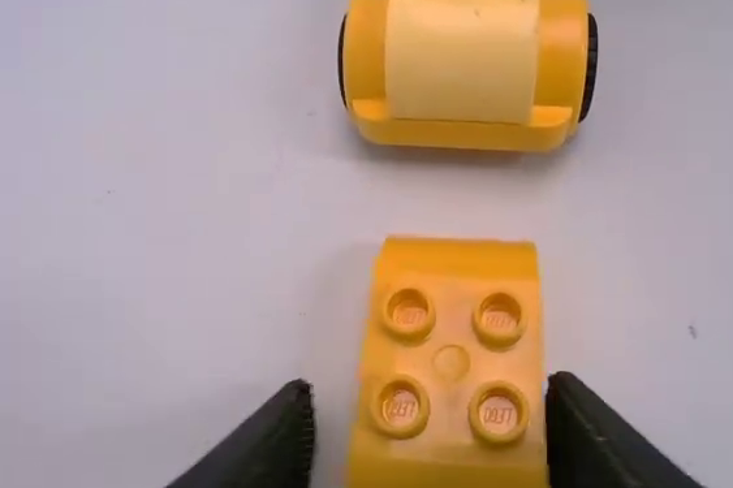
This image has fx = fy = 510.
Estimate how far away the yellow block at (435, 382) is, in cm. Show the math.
Actual span ≈ 3.0 cm
Edges: (361, 382), (543, 382)
Span in the image = 543 − 361 = 182 px
Depth = focal length × actual span / span in the image = 510 × 3.0 / 182 = 8.4 cm
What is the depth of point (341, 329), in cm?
11.3
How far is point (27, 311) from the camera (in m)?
0.120
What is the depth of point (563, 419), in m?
0.081
